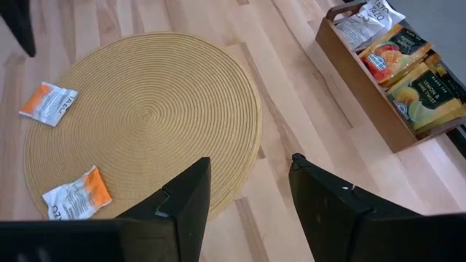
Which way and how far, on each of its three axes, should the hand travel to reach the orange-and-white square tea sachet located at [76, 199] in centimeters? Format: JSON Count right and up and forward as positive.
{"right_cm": -21.9, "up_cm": -14.2, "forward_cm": 16.5}
